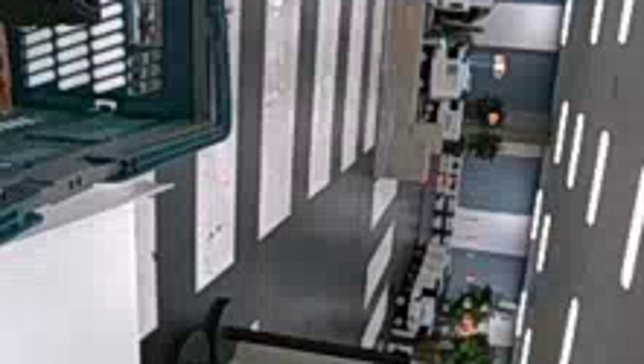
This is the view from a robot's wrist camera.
What's the depth to point (587, 310) in m? Number only.
7.64
From this vantage point, how far off is point (179, 278) in m? Number only.
2.47
Is it the case that point (383, 94) is closer to the camera than point (295, 254)?
No.
what is the distance from camera to point (523, 196) minus the distance to point (292, 80)
Measure in m. Number only.
8.27
Please report the distance between the lens and point (429, 193). Measure in m. Number only.
12.23
